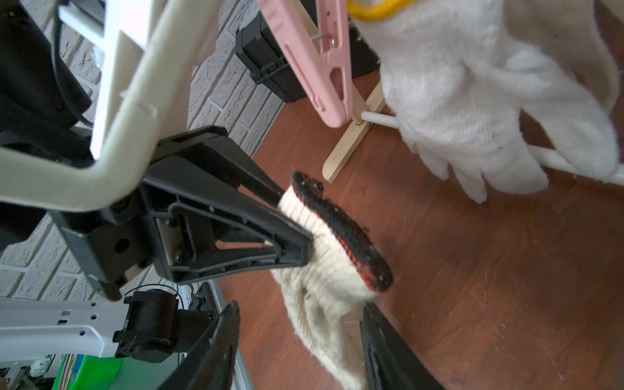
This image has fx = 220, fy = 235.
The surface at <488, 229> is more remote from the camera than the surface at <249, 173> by 7 cm.
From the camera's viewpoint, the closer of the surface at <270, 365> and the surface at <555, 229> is the surface at <555, 229>.
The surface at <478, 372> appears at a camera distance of 17 cm.
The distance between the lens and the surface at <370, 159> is 32 cm.
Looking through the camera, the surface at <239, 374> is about 33 cm away.
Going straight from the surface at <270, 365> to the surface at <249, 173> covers 29 cm.
